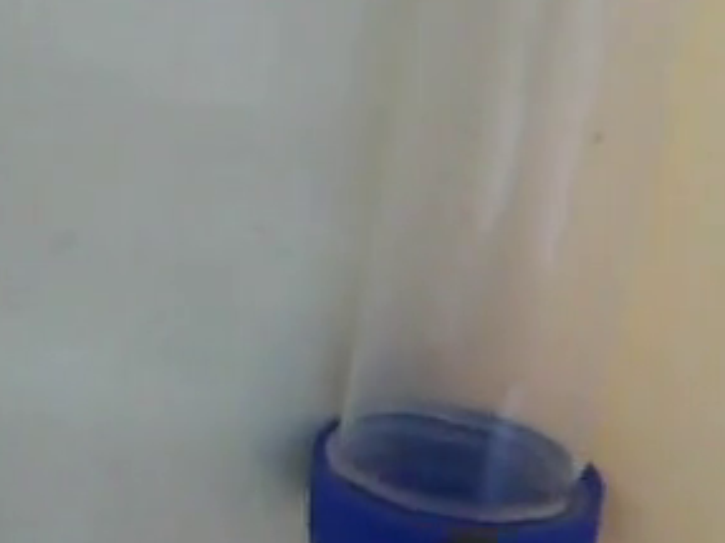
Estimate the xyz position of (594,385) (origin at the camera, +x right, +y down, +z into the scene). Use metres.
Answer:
(0.029, 0.014, 0.161)

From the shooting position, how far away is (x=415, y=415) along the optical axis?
16.3 cm

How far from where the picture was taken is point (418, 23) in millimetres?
149

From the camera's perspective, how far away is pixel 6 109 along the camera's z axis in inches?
5.35

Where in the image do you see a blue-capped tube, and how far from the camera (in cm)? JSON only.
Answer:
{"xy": [463, 511], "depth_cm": 14.9}

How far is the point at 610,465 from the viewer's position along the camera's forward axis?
0.157m

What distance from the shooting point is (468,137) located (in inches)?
6.15

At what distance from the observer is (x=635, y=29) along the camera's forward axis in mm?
153

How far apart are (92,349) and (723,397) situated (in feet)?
0.235

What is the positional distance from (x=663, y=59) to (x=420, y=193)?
0.032 m

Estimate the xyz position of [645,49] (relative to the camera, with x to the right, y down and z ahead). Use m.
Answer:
(0.033, -0.026, 0.153)

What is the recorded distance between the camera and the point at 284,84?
0.146 metres

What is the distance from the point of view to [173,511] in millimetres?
161

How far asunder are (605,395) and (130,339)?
0.059 meters
